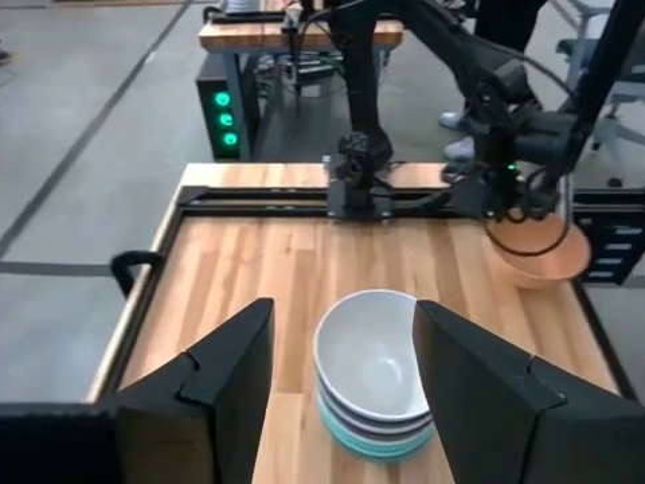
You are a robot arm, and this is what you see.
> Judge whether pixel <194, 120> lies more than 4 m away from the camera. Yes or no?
no
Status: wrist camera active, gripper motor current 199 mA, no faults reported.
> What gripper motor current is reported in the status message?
199 mA
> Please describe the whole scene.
A wooden work surface with a dark frame holds a stack of white and teal bowls near the gripper, and an orange-toned bowl sits toward the far right. Dark robotic arms and cables extend over the far side of the surface. Behind it are a grey floor, another wooden-topped table and part of a person standing.
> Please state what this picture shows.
The picture shows a stack of bowls on a wooden tabletop between two dark gripper fingers, with robotic equipment in the background.
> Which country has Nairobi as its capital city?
Nairobi is the capital city of Kenya.
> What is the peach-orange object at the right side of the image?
It is a bowl.
